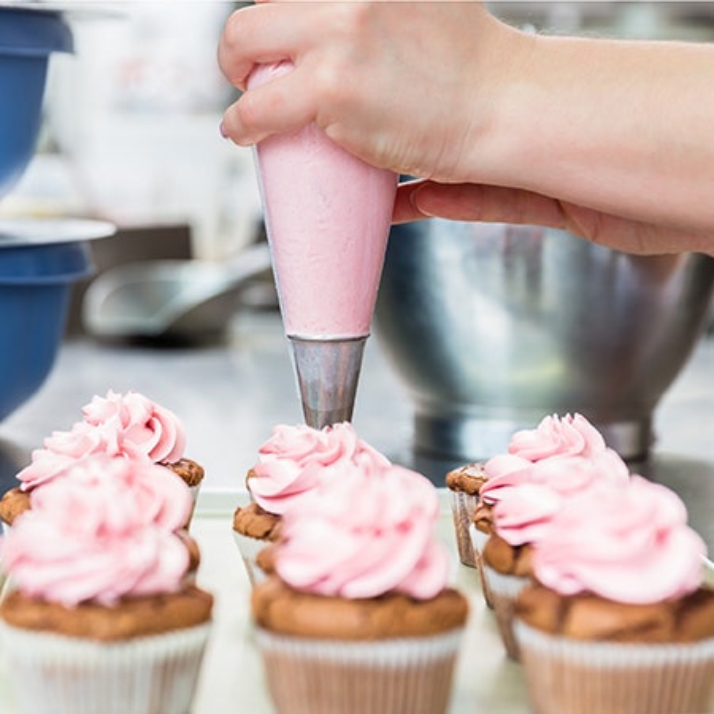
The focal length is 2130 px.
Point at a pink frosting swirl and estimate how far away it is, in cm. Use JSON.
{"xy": [365, 535], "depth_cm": 68.5}
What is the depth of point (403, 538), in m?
0.687
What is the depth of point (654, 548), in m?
0.679
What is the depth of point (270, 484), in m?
0.808
